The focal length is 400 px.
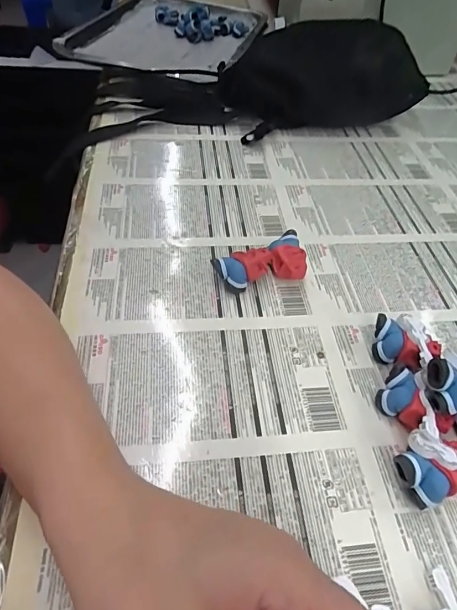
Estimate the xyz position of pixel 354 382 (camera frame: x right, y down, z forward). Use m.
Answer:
(0.088, 0.054, 0.284)

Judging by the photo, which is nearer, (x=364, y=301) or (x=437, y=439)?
(x=437, y=439)

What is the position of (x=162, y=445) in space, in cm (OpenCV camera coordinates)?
(-4.0, 8.5, 24.4)

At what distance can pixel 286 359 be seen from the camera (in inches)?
11.54

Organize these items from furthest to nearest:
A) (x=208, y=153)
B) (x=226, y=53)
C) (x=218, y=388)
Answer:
1. (x=226, y=53)
2. (x=208, y=153)
3. (x=218, y=388)

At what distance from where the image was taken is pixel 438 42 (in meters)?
0.65

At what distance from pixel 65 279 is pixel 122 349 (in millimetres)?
88

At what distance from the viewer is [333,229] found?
0.39 metres

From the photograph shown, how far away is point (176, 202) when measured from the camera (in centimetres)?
40.2

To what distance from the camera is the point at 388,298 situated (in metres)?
0.34

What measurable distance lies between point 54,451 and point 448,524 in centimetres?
21.5

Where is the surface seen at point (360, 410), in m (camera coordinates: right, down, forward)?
(0.088, 0.070, 0.270)

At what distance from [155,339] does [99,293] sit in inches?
2.53

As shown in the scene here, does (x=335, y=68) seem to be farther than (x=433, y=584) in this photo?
Yes

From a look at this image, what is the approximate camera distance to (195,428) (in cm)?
25.4

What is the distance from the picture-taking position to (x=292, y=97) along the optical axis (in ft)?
1.69

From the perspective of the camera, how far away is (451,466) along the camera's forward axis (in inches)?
8.84

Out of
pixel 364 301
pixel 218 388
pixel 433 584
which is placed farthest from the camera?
pixel 364 301

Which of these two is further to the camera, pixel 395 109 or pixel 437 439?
pixel 395 109

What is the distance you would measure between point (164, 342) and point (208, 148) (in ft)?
0.92

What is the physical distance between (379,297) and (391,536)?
0.595 ft

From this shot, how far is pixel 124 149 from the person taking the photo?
0.47 metres

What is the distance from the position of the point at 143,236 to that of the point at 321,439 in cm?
23.1
